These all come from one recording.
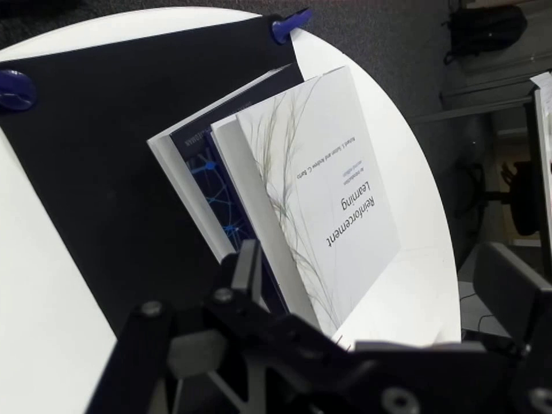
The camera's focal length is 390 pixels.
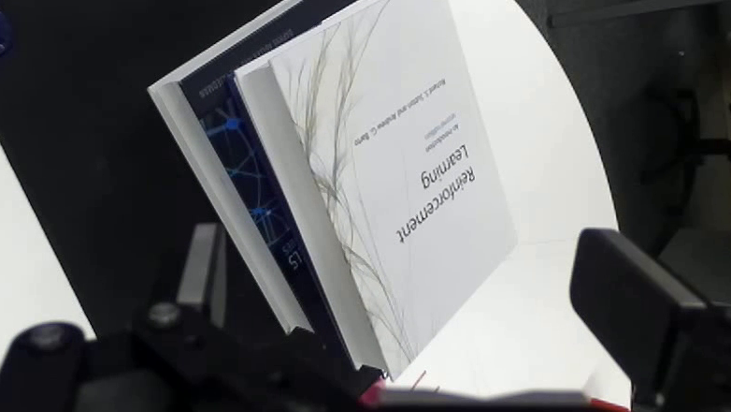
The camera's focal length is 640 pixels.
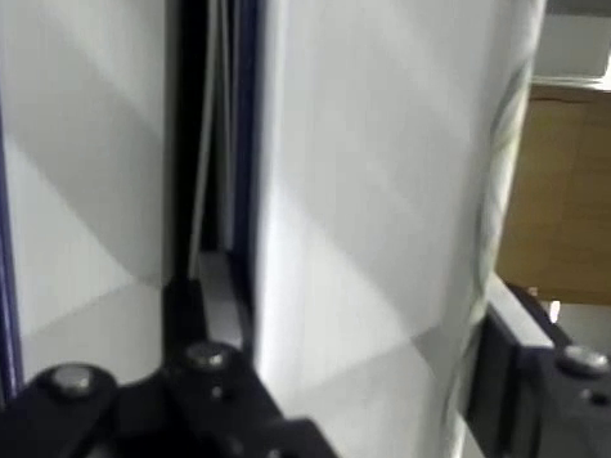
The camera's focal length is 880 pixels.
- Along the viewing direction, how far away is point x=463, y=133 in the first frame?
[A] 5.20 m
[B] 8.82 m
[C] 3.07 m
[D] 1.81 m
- C
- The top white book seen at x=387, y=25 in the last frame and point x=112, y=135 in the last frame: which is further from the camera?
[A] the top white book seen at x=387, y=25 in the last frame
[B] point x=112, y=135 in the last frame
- B
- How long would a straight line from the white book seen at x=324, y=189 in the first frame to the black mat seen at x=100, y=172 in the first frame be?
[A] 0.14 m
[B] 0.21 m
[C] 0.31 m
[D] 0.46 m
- B
